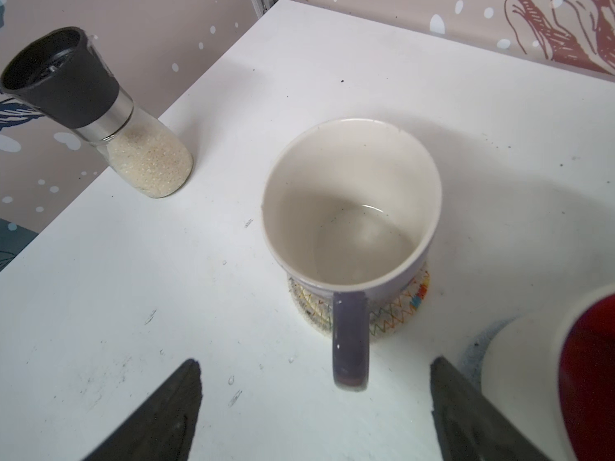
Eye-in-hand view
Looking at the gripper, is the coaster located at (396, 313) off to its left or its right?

right

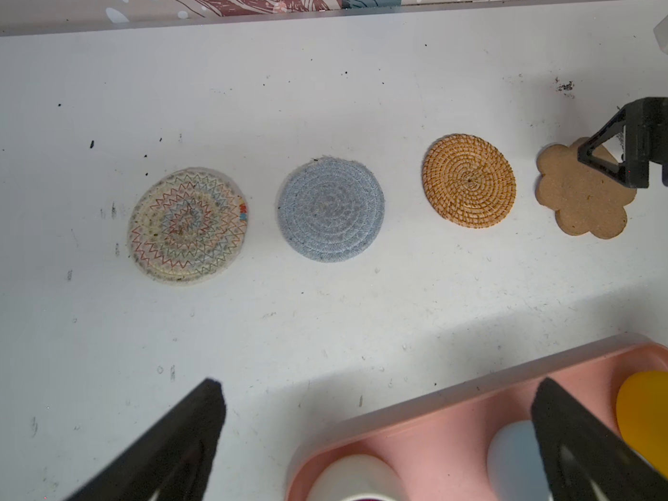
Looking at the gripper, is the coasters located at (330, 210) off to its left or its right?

left

